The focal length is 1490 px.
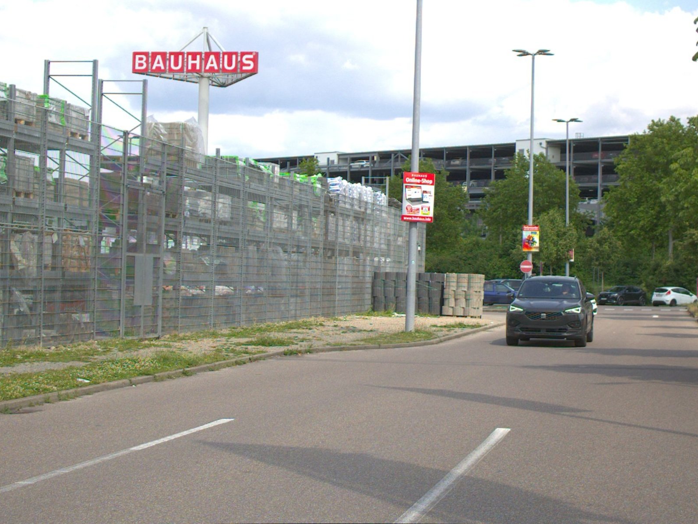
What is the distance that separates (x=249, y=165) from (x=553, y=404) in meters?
19.8

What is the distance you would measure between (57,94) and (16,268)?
6.53m

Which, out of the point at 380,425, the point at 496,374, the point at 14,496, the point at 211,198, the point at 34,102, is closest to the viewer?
the point at 14,496

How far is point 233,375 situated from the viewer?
910 inches

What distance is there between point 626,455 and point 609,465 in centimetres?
85

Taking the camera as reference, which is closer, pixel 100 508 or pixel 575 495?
pixel 100 508

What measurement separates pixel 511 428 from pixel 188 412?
12.2 ft

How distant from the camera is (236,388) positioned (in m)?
20.4

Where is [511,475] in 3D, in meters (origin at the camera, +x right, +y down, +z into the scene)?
(1.27, 1.66, 11.75)

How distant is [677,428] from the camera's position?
1561cm

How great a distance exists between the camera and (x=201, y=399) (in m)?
18.7

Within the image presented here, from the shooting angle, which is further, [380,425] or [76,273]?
[76,273]

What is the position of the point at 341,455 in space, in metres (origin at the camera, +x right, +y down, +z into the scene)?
(-0.06, 1.62, 12.63)

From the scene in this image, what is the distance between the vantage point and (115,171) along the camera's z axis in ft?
92.8

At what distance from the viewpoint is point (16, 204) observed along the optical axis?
2541 cm

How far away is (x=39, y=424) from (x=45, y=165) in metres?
12.2

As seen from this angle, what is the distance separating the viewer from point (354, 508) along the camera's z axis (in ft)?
32.4

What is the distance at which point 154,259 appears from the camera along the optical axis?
30.4m

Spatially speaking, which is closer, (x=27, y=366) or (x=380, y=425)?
(x=380, y=425)

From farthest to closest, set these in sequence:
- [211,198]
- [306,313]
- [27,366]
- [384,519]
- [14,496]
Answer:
[306,313] > [211,198] > [27,366] > [14,496] > [384,519]

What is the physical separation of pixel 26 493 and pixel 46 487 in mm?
294

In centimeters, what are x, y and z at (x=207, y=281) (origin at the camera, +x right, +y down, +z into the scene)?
(-322, 44, 3400)

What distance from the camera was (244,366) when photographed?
2549 cm
